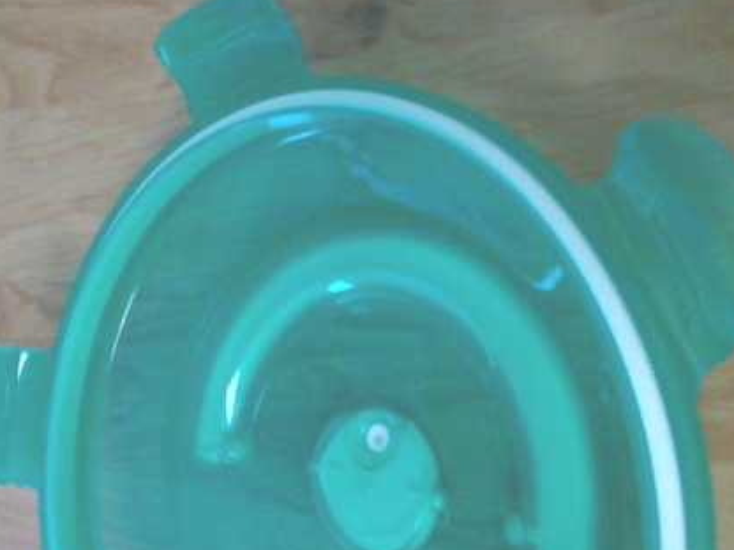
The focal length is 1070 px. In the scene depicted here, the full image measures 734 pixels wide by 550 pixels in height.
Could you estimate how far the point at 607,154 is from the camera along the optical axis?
0.198m

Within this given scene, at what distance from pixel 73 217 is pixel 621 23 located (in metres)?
0.165

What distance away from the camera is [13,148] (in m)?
0.313

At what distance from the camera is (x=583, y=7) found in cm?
20.0

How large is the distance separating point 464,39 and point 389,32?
19 mm

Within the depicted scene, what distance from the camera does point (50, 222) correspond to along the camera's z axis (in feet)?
0.990

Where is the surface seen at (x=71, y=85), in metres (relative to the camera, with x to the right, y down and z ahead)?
(-0.083, -0.053, 0.295)

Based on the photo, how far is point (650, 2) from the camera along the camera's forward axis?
0.193 meters

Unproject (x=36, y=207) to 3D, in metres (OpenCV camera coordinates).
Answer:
(-0.096, -0.020, 0.306)

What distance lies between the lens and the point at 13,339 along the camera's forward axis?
0.313 meters

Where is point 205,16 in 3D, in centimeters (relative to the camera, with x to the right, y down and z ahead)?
(-3.9, -6.2, 25.5)

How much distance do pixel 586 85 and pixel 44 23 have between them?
0.562 feet

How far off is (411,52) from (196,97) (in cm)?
6.1

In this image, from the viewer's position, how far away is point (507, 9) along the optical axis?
8.26 inches

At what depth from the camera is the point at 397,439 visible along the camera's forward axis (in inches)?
8.44

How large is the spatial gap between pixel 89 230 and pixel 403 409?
0.394 ft

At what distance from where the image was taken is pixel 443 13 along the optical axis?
0.717ft

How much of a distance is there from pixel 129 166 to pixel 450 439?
0.122 metres
